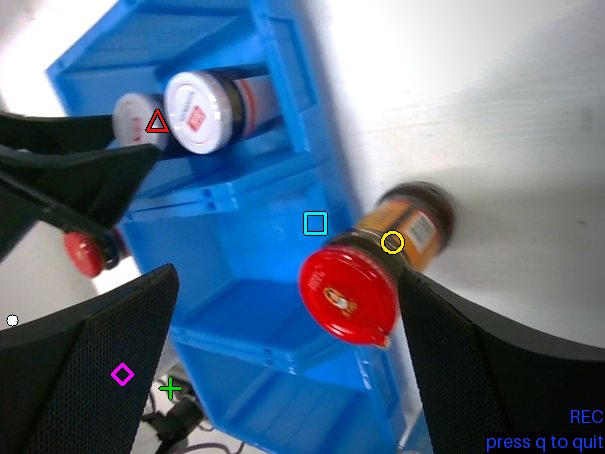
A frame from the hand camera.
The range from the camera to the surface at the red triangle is 31.7cm.
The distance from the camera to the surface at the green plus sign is 82.1cm.
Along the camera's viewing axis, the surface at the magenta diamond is 10.5cm out.
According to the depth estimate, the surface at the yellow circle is 22.8cm from the camera.
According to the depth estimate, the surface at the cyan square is 38.3cm from the camera.
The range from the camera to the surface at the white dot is 78.0cm.
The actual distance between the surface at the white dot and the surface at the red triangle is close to 73.3cm.
